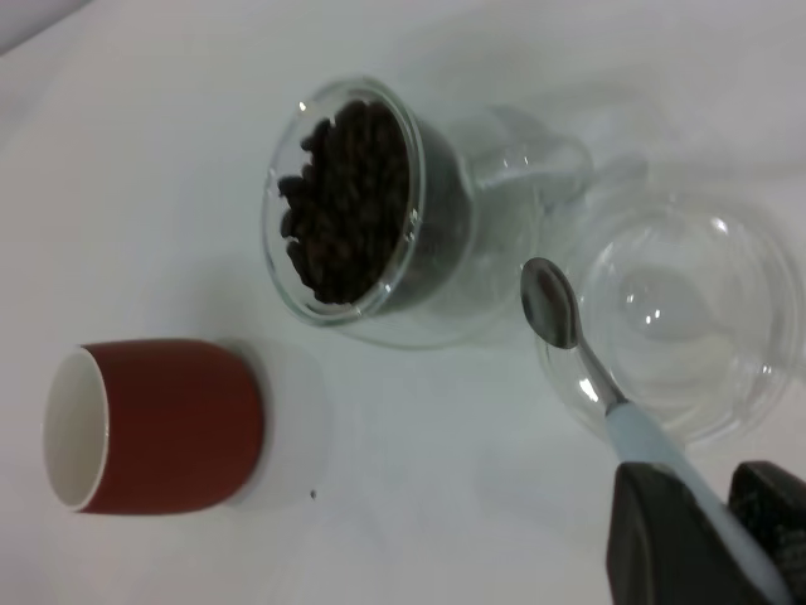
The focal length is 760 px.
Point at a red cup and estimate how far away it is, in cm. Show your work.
Pixel: (155, 421)
Endpoints: (44, 426), (263, 426)
Apparent size = 263 − 44 = 219 px
True size ≈ 11.3 cm
Depth = focal length × true size / apparent size = 760 × 11.3 / 219 = 39.2 cm
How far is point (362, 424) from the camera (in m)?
0.36
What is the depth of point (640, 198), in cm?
27.3
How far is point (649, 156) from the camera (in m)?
0.27
